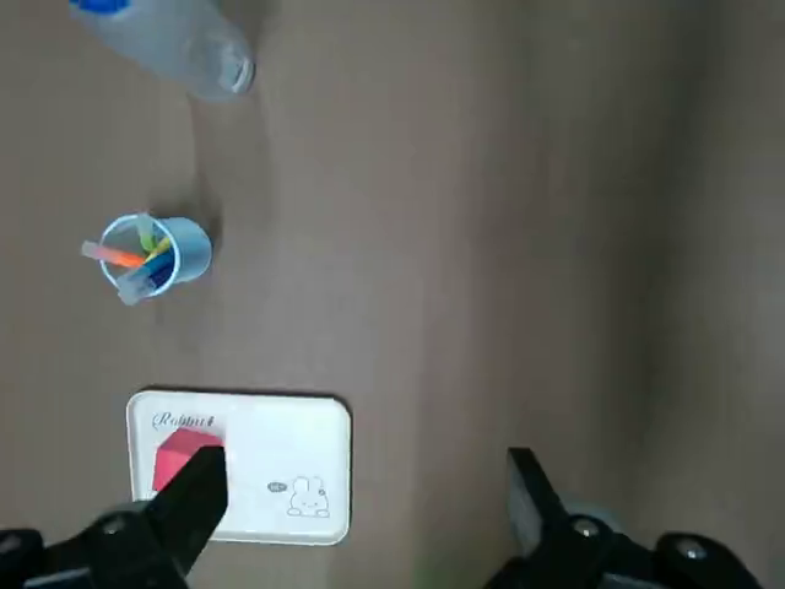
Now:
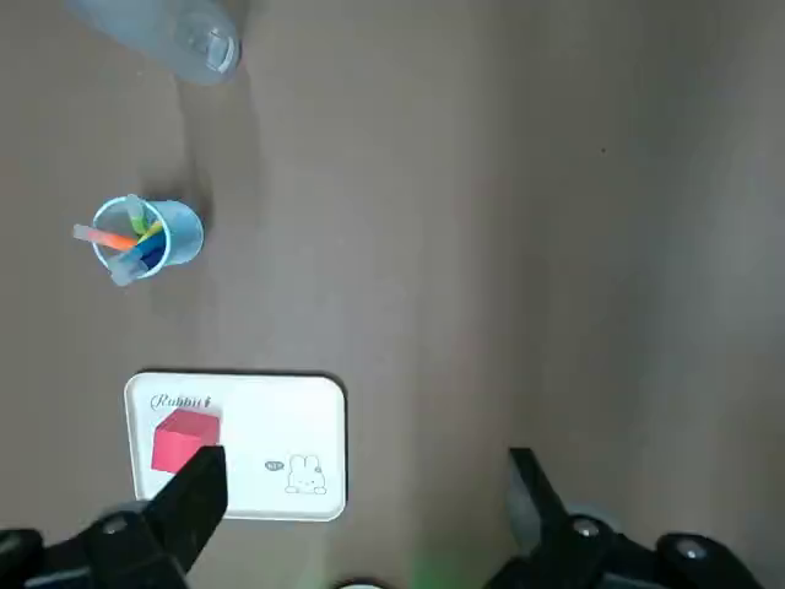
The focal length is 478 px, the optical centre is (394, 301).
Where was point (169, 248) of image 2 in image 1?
[178, 265]
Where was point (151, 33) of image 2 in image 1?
[168, 54]
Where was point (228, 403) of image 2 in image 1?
[232, 423]
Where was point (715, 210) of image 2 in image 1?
[725, 236]
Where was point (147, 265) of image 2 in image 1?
[156, 283]
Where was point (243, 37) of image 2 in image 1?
[257, 54]
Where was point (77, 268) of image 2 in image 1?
[82, 283]
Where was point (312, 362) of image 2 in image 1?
[318, 382]
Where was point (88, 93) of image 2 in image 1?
[99, 109]
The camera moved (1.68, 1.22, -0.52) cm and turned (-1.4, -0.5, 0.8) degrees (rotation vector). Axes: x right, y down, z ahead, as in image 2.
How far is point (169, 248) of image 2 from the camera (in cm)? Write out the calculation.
Same point in image 1: (178, 265)
Lens distortion: small
Corrected for the turn = (178, 265) rotated by (1.4, 0.5, -0.8) degrees = (182, 256)
Shift in x = 182 - 169 = 13 px
Pixels from centre = 182 - 394 = -212 px
Depth = (focal length · move right - pixels from centre · move ahead) / shift = (478 · 1.68 - (-212) · (-0.52)) / 13 = (803.04 - 110.24) / 13 = 692.8 / 13 = 53.3 cm
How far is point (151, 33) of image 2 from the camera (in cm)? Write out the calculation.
Same point in image 1: (168, 54)
Lens distortion: small
Corrected for the turn = (168, 54) rotated by (1.4, 0.5, -0.8) degrees = (167, 43)
Shift in x = 167 - 151 = 16 px
Pixels from centre = 167 - 394 = -227 px
Depth = (focal length · move right - pixels from centre · move ahead) / shift = (478 · 1.68 - (-227) · (-0.52)) / 16 = (803.04 - 118.04) / 16 = 685 / 16 = 42.8 cm
